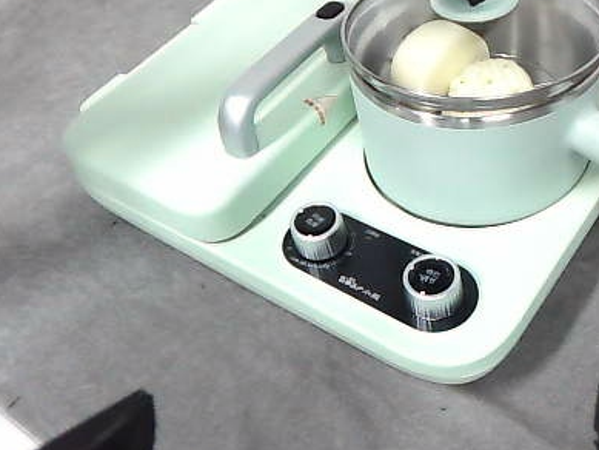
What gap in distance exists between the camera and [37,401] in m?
0.48

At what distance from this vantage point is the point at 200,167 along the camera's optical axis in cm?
46.2

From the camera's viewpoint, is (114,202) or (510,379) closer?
(510,379)

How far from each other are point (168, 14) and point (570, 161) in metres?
0.51

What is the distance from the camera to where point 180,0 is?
2.555 feet

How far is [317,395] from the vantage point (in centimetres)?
43.2

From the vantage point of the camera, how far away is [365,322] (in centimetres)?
39.6

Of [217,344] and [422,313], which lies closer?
[422,313]

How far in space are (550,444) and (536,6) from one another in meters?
0.27

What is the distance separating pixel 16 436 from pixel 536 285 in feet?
1.11

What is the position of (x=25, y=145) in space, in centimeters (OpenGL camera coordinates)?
(-24.5, 7.1, -66.1)

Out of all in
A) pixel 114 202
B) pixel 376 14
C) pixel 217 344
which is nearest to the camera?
pixel 376 14

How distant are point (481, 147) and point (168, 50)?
0.29 metres

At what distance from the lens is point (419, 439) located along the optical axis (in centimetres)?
39.8

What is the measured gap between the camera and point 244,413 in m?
0.43

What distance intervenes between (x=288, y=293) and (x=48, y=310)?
7.95 inches

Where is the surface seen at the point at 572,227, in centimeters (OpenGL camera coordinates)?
(16.5, -0.1, -40.7)

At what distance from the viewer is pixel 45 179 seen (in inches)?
24.55

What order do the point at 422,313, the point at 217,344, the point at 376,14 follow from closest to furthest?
the point at 422,313 → the point at 376,14 → the point at 217,344

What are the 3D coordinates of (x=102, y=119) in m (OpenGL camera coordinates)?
(-0.139, 0.075, -0.516)

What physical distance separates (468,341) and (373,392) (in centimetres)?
8.0

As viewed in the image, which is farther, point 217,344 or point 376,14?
point 217,344

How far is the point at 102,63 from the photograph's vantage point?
2.384 feet
